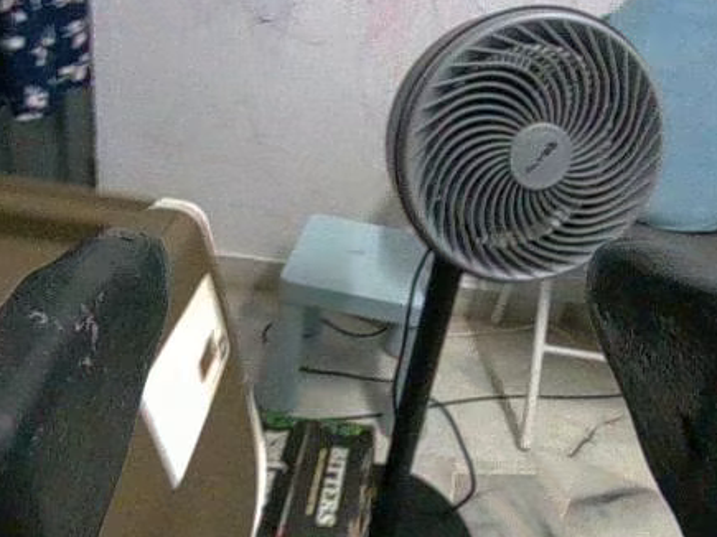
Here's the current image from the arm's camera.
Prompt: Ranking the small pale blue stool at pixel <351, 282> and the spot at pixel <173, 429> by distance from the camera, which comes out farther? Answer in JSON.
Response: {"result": "small pale blue stool at pixel <351, 282>"}

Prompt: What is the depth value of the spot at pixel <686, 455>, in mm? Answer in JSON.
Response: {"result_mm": 78}

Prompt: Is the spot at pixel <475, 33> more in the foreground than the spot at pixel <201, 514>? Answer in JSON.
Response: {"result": false}

